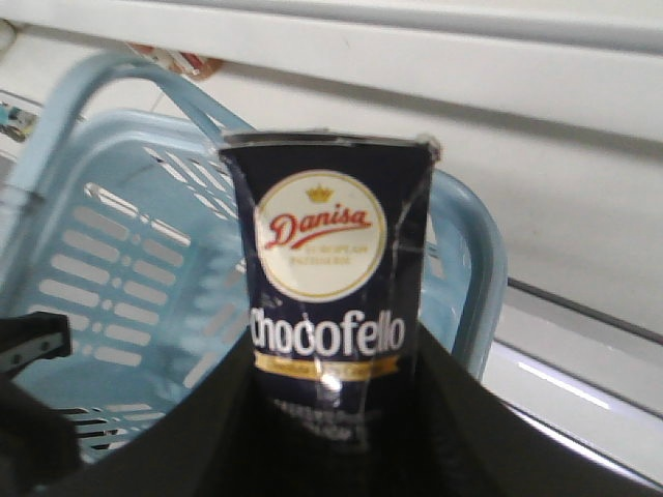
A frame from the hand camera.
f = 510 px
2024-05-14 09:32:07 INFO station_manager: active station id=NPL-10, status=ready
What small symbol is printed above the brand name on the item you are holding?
A crown

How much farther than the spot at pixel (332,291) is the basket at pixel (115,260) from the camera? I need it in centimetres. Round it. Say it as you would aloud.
Twenty-nine centimetres

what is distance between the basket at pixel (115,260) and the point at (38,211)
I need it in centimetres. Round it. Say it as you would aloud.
Twenty centimetres

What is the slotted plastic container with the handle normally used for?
Carrying items, such as shopping

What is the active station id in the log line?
NPL-10

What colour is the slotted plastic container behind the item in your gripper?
Light blue

